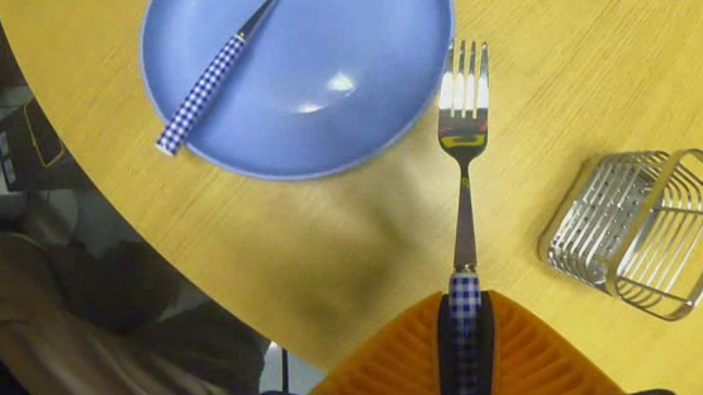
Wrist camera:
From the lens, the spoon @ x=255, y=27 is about 24.8 cm away.
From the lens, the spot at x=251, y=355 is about 52.9 cm away.
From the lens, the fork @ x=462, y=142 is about 16.3 cm away.
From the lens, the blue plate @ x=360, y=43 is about 25.6 cm away.
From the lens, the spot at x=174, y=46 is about 25.1 cm away.
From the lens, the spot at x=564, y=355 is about 9.4 cm away.
